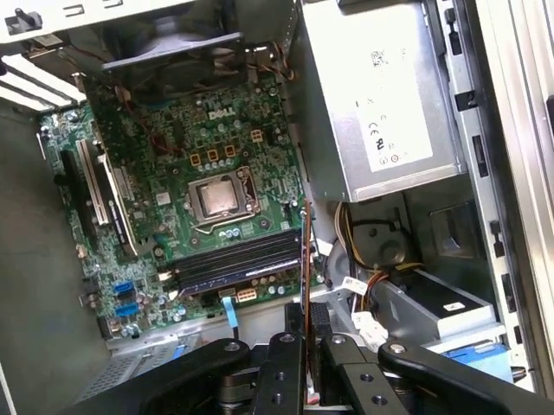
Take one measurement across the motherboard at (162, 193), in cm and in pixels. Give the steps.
True size ~ 24.5 cm
Edges: (68, 217), (297, 161)
Size in pixels = sqrt((297 - 68)**2 + (217 - 161)**2) = 236 px
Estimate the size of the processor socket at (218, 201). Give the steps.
True size ~ 6.8 cm
Edges: (192, 209), (255, 191)
Size in pixels = sqrt((255 - 192)**2 + (209 - 191)**2) = 66 px
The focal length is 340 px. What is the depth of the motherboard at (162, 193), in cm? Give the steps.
Distance from the camera = focal length * true size / size in pixels = 340 * 24.5 / 236 = 35.3 cm
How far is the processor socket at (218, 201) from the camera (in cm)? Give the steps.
Distance from the camera = focal length * true size / size in pixels = 340 * 6.8 / 66 = 35.0 cm
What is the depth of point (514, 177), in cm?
21.1
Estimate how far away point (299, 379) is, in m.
0.092
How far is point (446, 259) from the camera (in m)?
0.304
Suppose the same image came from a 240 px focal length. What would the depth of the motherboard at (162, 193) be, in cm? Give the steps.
Distance from the camera = focal length * true size / size in pixels = 240 * 24.5 / 236 = 24.9 cm
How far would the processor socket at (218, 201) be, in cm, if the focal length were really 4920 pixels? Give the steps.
Distance from the camera = focal length * true size / size in pixels = 4920 * 6.8 / 66 = 506.9 cm
